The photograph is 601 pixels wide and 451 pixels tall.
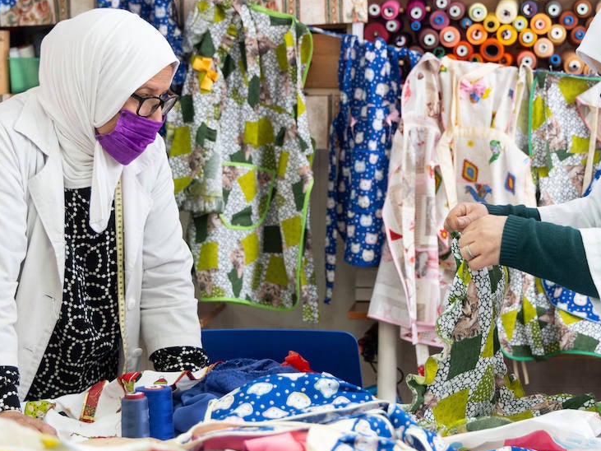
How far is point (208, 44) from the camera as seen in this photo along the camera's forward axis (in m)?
3.51

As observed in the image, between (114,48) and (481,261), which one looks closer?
(481,261)

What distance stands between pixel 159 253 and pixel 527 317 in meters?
1.57

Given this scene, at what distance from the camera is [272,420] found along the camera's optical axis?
4.78ft

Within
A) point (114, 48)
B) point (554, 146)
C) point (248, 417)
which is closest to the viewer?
point (248, 417)

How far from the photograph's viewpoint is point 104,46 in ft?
7.14

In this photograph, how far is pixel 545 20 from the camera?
3.55 m

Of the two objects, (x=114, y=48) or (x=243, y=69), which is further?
(x=243, y=69)

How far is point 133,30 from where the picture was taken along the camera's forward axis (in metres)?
2.21

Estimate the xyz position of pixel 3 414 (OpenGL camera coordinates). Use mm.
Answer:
(-511, -327, -1731)

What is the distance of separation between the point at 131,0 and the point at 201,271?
1031 mm

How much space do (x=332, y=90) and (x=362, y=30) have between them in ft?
0.85

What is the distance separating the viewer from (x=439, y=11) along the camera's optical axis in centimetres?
366

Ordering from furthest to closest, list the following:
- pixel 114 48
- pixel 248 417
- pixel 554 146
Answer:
pixel 554 146
pixel 114 48
pixel 248 417

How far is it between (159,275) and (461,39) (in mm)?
1790

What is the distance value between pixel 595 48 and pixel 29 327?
135cm

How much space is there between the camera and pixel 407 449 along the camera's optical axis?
1.35 meters

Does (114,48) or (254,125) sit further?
(254,125)

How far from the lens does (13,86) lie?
12.4 feet

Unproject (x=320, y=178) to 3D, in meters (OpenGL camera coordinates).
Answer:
(0.08, 0.20, -4.00)

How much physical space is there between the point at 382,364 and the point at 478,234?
1.89 m

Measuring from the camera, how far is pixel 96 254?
2227 millimetres

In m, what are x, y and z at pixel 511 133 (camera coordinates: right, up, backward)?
(0.78, 0.34, -3.47)
